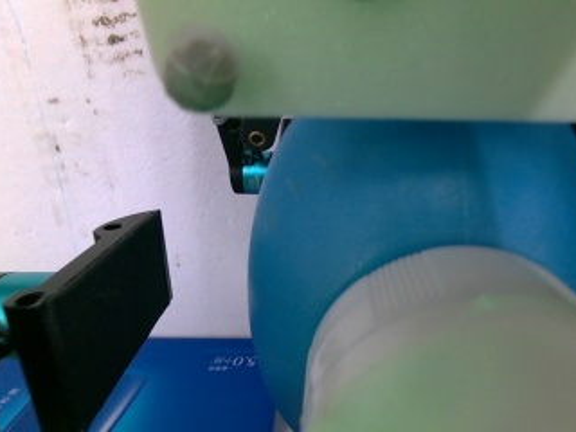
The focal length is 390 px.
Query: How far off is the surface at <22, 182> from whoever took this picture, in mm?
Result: 287 mm
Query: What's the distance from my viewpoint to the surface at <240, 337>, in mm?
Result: 308 mm
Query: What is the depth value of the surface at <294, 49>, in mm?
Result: 41 mm
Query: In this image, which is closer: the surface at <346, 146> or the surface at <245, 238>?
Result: The surface at <346, 146>
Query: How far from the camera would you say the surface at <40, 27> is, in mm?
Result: 256 mm
